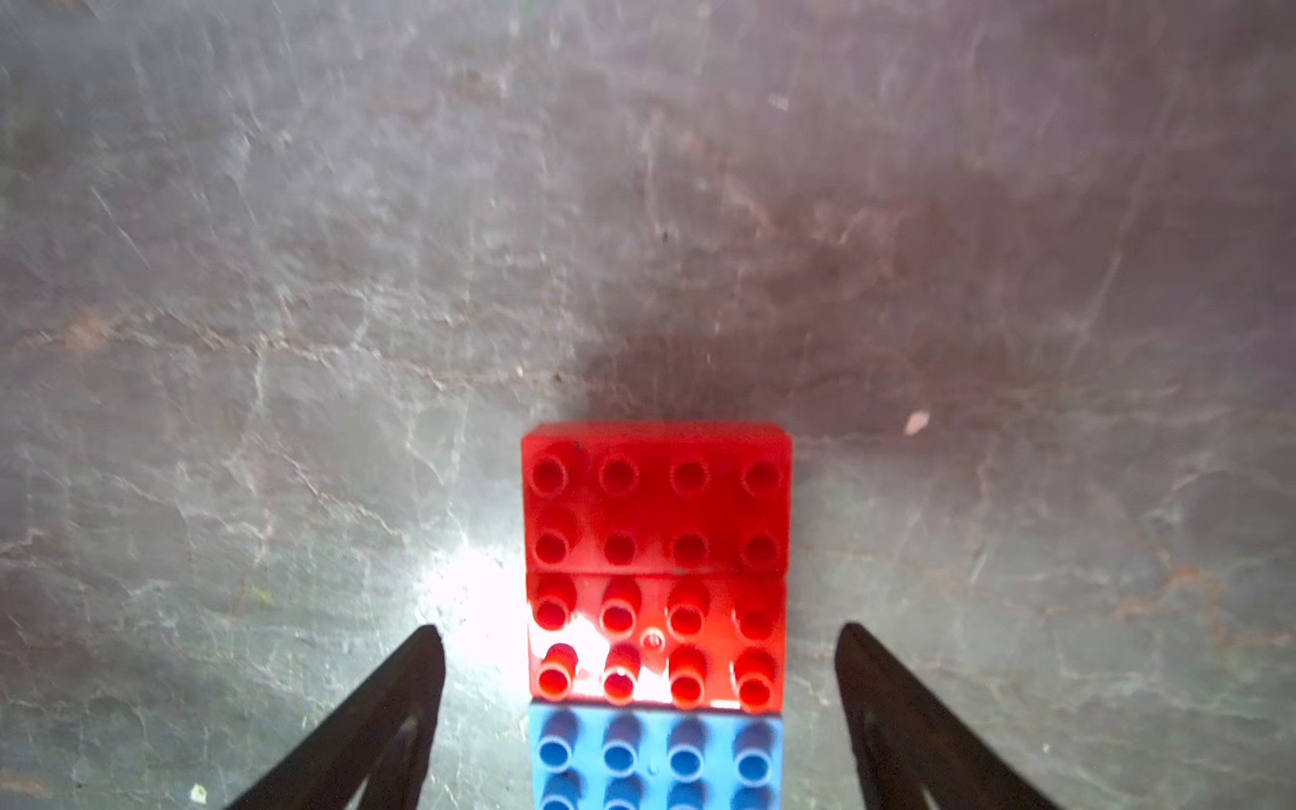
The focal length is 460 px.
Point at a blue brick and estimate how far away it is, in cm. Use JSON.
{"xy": [632, 757], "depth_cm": 11.1}
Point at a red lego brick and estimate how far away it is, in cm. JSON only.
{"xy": [641, 499], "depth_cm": 10.6}
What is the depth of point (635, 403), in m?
0.14
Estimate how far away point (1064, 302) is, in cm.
13.3
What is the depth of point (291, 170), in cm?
14.2
